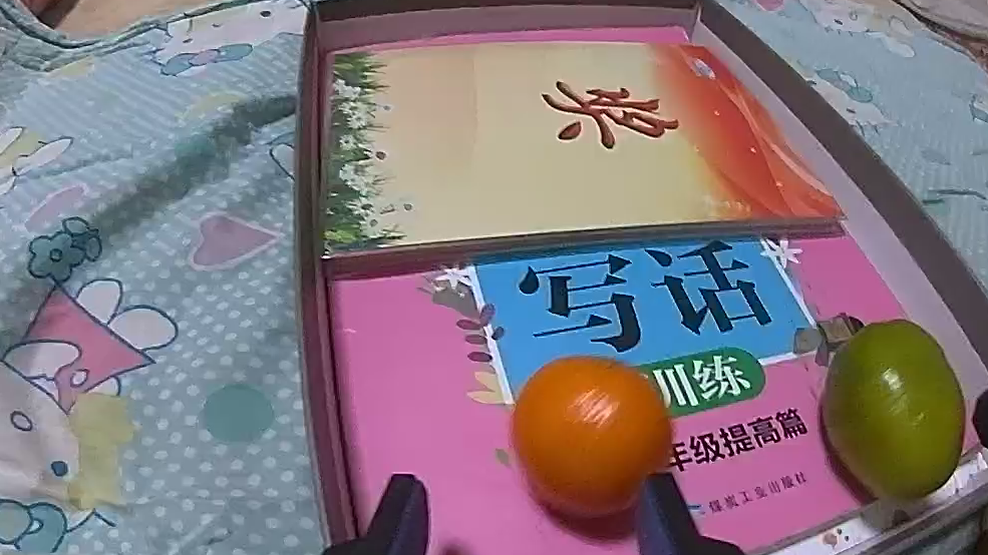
Question: What's the actual width across the orange at <591, 428> (mm)? Digits only.
Answer: 35

